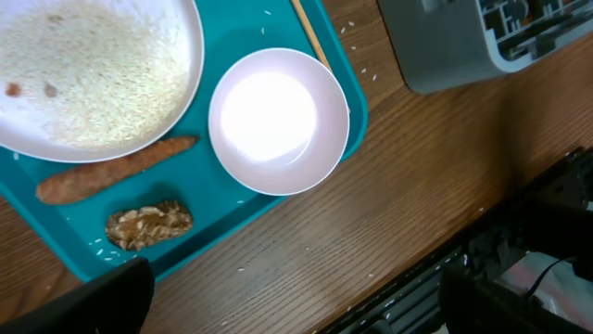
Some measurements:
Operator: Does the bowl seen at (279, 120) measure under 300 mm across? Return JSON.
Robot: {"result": true}
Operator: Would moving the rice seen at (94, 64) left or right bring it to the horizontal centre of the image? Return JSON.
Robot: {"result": "right"}
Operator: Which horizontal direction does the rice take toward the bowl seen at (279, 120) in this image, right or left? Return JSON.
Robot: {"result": "right"}
